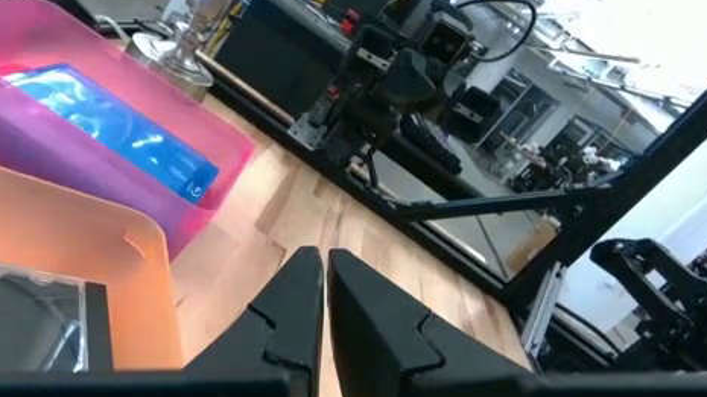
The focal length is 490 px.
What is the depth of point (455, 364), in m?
0.059
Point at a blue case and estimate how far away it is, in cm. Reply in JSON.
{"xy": [57, 85], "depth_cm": 39.6}
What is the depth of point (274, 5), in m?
1.068
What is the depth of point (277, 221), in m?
0.532
